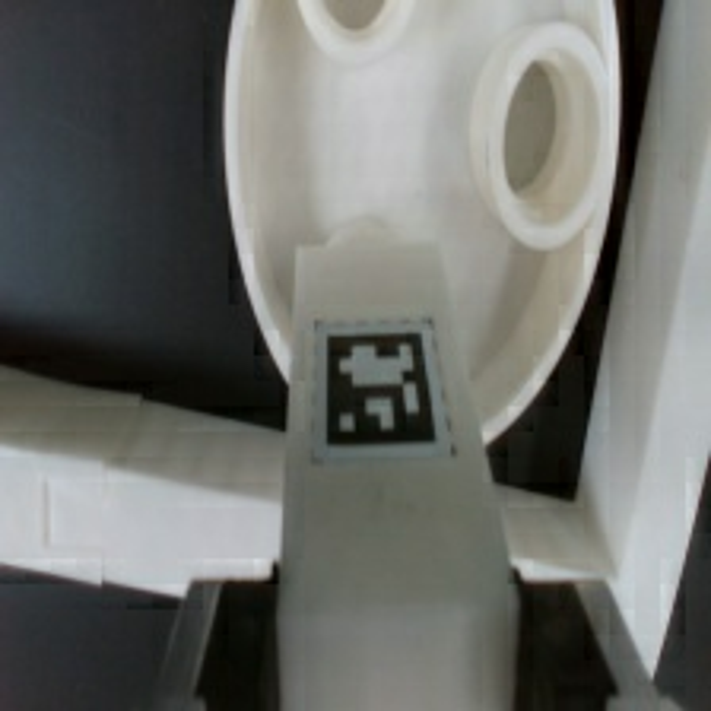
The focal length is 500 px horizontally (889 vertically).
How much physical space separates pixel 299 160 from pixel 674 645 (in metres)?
0.178

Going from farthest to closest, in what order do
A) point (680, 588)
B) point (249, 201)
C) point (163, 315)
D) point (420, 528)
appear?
point (680, 588), point (163, 315), point (249, 201), point (420, 528)

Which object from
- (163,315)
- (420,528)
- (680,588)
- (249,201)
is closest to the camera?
(420,528)

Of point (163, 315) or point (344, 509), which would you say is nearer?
point (344, 509)

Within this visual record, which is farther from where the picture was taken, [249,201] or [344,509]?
[249,201]

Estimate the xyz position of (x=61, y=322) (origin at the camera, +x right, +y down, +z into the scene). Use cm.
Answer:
(-9.4, -0.5, 15.8)

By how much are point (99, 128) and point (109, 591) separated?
8.9cm

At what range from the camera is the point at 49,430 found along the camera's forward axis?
0.466 feet

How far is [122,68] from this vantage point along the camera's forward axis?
0.147 m

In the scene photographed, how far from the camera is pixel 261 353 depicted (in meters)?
0.165

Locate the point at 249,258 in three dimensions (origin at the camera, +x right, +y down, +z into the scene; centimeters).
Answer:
(-3.0, -1.4, 13.4)

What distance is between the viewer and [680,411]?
14.5 centimetres

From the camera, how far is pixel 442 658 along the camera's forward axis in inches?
2.66

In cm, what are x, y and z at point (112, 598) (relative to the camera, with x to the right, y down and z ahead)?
(-8.7, 4.9, 17.6)

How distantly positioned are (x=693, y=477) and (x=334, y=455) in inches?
4.99

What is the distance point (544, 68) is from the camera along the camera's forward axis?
0.150 m

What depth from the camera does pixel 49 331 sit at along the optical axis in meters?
0.159

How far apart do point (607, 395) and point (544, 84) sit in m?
0.061

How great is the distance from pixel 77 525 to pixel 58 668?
2.48 inches

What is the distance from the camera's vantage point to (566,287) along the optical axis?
0.144 meters

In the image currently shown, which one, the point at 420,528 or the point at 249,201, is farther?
the point at 249,201

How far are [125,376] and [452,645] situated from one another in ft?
0.431

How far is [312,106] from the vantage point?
0.485 feet
